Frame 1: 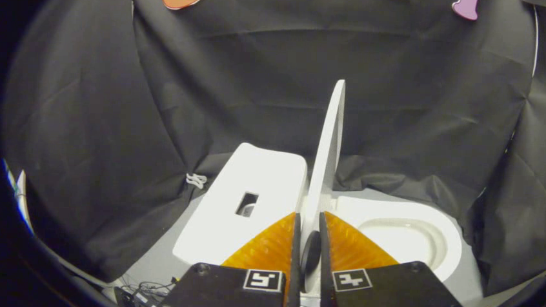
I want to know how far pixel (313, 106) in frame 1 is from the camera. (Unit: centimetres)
Around 91.4 cm.
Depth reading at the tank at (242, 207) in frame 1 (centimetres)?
Around 41.0 cm.
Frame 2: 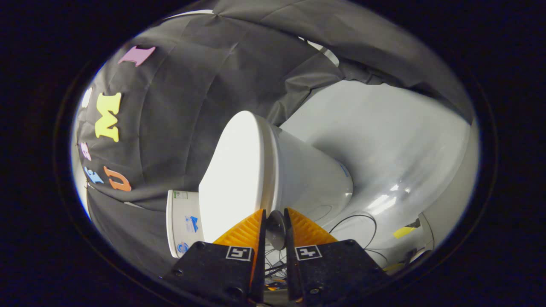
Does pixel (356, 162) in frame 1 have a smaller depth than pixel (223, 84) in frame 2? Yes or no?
No.
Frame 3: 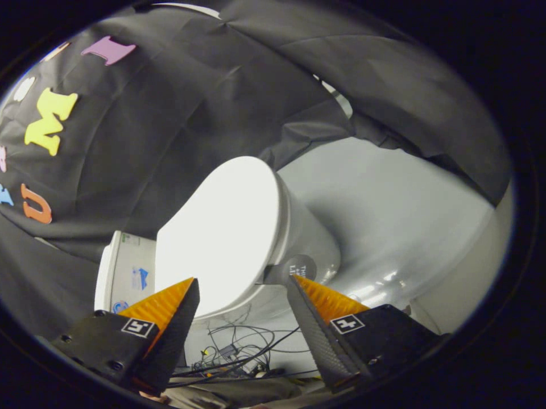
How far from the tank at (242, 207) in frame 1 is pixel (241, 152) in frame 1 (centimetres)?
Around 17.8 cm.
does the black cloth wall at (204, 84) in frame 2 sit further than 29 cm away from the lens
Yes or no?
Yes.
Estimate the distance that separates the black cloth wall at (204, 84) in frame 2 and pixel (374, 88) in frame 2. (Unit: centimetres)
Around 87.7 cm.
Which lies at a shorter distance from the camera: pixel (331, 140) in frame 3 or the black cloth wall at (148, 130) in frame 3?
The black cloth wall at (148, 130) in frame 3.
